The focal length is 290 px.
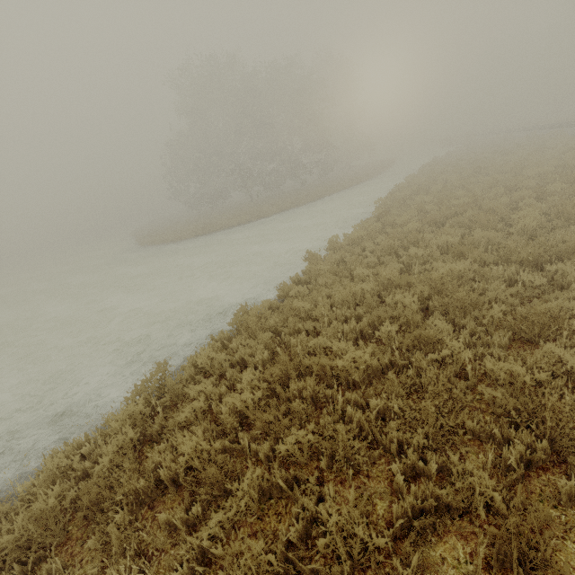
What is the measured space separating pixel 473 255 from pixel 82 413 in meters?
9.45

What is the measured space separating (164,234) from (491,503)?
29.6 m

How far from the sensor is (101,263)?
25.5m

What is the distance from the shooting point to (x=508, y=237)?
7.73 m

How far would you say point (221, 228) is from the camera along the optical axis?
25250 millimetres

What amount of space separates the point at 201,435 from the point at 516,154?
24223 mm

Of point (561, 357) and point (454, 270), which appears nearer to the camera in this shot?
point (561, 357)

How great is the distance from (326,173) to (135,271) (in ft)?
90.6

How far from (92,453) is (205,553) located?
2.63 meters

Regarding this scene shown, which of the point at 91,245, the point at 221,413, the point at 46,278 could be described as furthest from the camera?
the point at 91,245

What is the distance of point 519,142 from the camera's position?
26.1m

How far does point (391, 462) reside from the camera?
3.38 meters

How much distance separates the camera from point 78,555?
3.33 metres

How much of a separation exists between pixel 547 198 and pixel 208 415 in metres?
12.3

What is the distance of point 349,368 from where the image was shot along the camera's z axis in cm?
442

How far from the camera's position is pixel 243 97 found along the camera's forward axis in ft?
99.9

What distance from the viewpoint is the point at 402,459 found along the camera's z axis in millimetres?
3166

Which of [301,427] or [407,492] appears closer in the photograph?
[407,492]

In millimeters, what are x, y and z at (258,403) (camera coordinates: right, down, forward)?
(-490, 1952, 4824)

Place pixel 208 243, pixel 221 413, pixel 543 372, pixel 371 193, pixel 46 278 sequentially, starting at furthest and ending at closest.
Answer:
1. pixel 46 278
2. pixel 371 193
3. pixel 208 243
4. pixel 221 413
5. pixel 543 372

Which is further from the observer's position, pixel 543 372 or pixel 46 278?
pixel 46 278
